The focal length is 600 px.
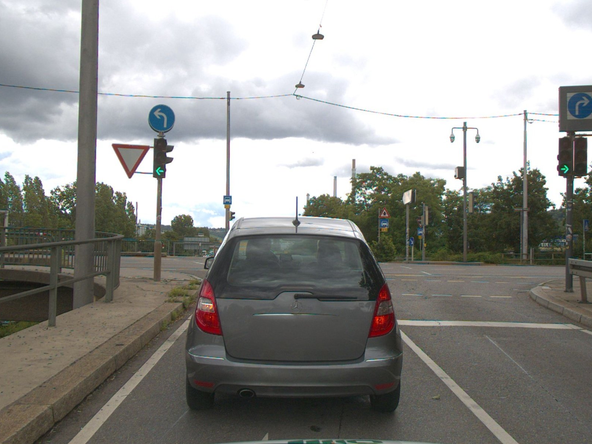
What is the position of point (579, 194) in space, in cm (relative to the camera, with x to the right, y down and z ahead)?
(2398, -224, 5012)

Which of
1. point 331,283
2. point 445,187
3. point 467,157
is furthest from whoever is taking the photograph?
point 445,187

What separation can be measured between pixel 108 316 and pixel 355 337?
5.08 m

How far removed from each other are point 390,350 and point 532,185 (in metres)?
47.1

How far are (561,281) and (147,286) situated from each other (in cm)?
1126

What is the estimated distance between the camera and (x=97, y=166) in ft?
33.1

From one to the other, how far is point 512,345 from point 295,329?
4524 millimetres

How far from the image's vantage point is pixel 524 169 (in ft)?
152

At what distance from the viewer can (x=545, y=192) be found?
47.9m

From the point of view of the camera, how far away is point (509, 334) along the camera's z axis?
8707mm

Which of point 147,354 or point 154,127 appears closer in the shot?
point 147,354

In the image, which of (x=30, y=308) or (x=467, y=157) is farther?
(x=467, y=157)

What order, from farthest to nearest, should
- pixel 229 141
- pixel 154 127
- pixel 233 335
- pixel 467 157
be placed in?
pixel 229 141
pixel 467 157
pixel 154 127
pixel 233 335

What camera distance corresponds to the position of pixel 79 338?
680 cm

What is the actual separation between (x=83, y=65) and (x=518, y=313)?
8684 mm

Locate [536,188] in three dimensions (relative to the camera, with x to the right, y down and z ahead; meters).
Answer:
(19.70, -2.63, 48.60)

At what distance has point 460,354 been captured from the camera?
7.27 meters

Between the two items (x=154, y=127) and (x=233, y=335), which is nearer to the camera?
(x=233, y=335)

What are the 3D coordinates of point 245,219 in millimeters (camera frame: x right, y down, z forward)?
(-423, -23, 5018)

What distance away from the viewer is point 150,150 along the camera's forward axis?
13.4 m

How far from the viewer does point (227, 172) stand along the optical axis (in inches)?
1762

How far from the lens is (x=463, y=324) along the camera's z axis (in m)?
9.49

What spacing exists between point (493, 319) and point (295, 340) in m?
6.76
